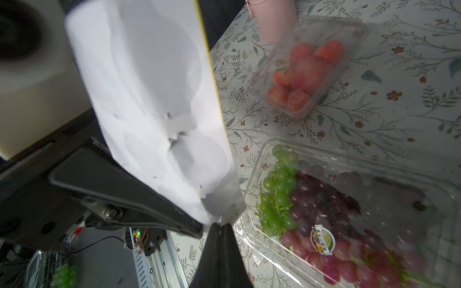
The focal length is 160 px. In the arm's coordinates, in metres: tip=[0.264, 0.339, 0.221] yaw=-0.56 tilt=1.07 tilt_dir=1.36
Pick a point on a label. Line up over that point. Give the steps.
Label: pixel (322, 238)
Where the gripper would land: (224, 233)
Offset right in the image ≈ 0.044 m
Offset up in the image ≈ -0.002 m
Image right, in the arm's axes = (cos(yaw), sin(yaw)) = (cos(-0.56), sin(-0.56)) = (0.847, -0.531)
Image up, in the arm's axes = (-sin(yaw), cos(yaw)) = (0.531, 0.847)
Move = offset right · image right + offset up · image up = 0.044 · (0.847, -0.531) + (-0.002) · (0.531, 0.847) = (0.036, -0.025) m
New position = tip + move = (0.264, 0.339) + (0.036, -0.025) = (0.300, 0.314) m
Distance to move = √(0.036² + (-0.025)²) = 0.044 m
Lined up before moving (within 0.02 m)? 0.044 ≥ 0.02, so no
